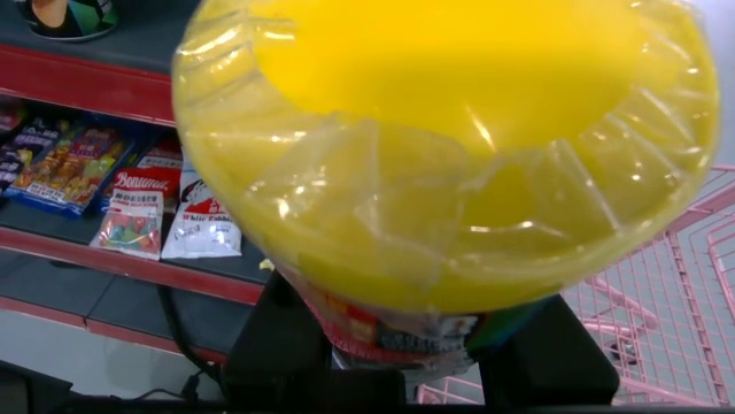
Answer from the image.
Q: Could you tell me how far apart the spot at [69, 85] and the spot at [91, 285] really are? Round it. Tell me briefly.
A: Around 95 cm.
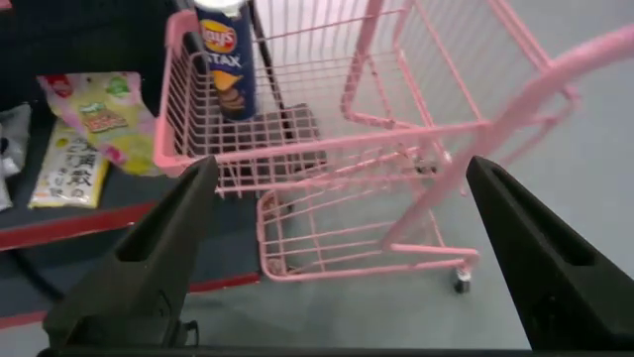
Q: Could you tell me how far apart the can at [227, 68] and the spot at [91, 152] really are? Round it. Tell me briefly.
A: Around 38 cm.
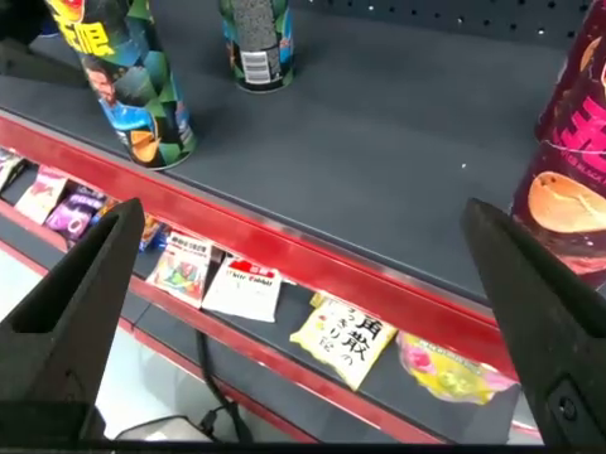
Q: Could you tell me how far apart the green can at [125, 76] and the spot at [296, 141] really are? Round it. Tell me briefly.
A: Around 15 cm.
